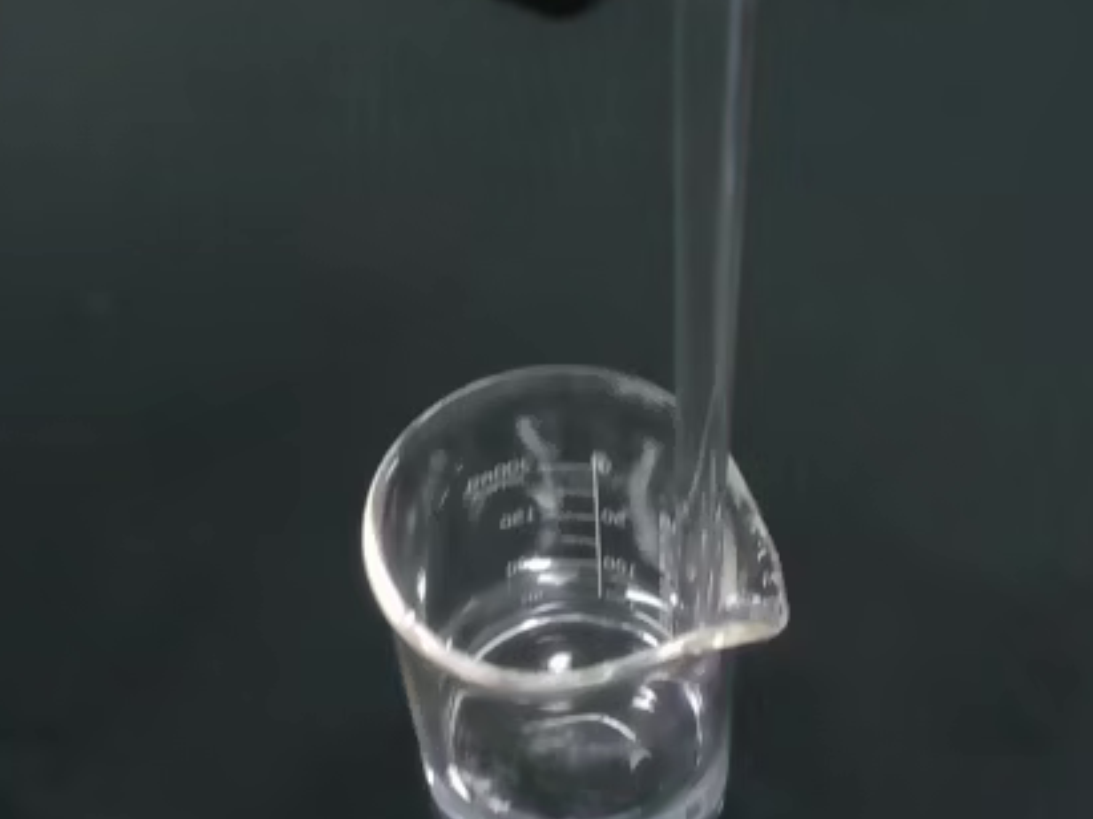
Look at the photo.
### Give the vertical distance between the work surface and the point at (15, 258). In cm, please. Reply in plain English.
It's 0.0 cm up.

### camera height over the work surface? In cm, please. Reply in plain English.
It's 32.8 cm up.

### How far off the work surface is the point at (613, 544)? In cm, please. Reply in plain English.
Its height is 4.7 cm.

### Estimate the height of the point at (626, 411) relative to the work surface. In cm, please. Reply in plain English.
It's 9.0 cm up.

